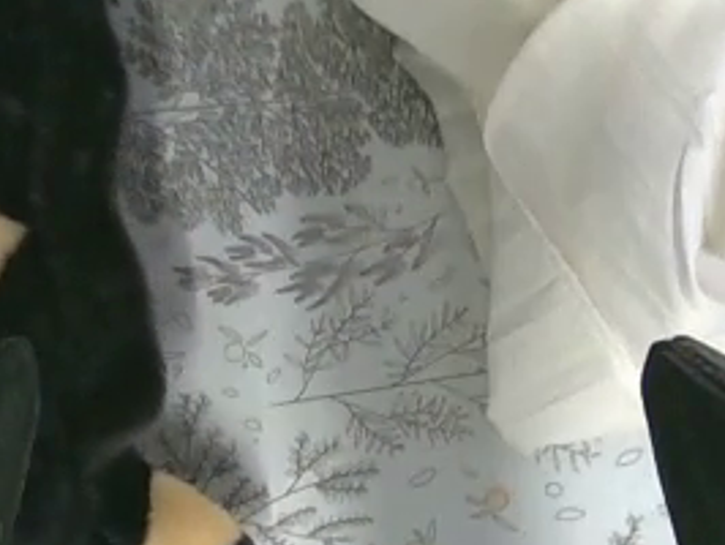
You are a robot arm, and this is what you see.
Measure pixel (549, 53) to pixel (699, 72), straight line. I need it in centimetres. Tell me briefly.

Approximately 5cm.

Let me know how far beyond pixel (549, 53) pixel (328, 396) sits along the viewing direction. I need it in centimetres. Answer in a sentence.

Pixel (328, 396) is 6cm farther back.

Pixel (718, 118) is how far from the camera? I need it in centimetres. Answer in a sentence.

Pixel (718, 118) sits about 32cm away.

Need depth of pixel (260, 521) from the camera. I need it in centimetres. Answer in a sentence.

The camera is 42cm from pixel (260, 521).

